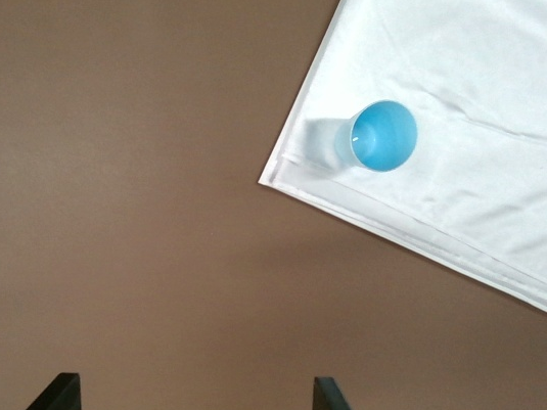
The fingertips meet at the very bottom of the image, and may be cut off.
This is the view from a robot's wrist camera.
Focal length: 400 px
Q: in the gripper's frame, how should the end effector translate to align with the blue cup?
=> 20.6 cm to the right / 16.4 cm up
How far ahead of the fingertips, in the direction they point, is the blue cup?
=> 35.2 cm
